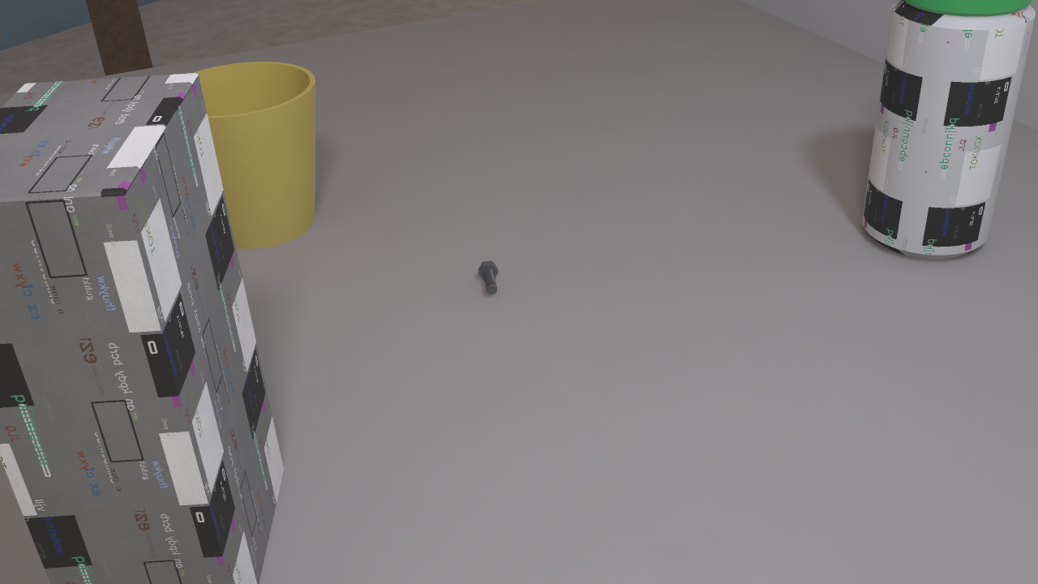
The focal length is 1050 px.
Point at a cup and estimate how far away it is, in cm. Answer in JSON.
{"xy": [263, 148], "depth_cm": 57.9}
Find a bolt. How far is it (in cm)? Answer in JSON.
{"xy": [489, 276], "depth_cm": 56.4}
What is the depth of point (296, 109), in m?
0.582
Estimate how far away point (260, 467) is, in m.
0.407
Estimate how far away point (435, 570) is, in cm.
39.5
